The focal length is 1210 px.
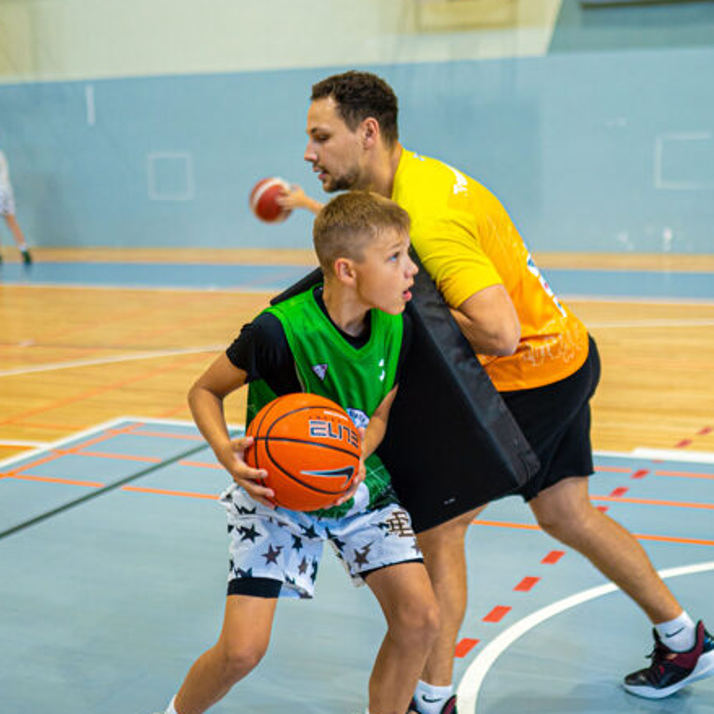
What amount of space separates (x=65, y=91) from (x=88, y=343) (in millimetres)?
7878

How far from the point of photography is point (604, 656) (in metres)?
3.48

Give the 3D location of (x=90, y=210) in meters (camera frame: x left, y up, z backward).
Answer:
(3.56, 1.95, -16.20)

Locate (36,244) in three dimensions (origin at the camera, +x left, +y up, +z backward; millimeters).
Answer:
(4389, 1536, -16614)

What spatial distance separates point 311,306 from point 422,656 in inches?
31.3

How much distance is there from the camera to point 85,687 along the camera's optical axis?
3.37 meters

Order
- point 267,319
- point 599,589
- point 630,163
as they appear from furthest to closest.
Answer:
point 630,163 > point 599,589 > point 267,319

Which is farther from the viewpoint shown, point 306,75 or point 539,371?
point 306,75

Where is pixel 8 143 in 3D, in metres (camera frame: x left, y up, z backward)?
(4.70, 2.87, -16.40)

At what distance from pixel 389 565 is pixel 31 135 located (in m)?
14.8

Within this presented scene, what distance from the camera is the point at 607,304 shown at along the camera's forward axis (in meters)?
10.2

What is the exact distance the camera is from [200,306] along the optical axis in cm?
1093

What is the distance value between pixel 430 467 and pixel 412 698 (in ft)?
1.85

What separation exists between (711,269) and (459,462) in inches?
409

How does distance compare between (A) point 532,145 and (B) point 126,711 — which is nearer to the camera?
(B) point 126,711

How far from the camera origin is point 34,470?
18.6 feet

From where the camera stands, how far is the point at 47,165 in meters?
16.2

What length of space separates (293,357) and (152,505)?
8.82 ft

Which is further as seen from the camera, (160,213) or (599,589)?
(160,213)

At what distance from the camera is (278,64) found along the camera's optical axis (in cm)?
1494

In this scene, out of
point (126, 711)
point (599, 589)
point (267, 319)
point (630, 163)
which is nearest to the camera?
point (267, 319)

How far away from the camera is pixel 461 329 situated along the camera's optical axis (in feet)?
8.97

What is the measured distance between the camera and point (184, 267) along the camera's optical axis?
14.3 metres
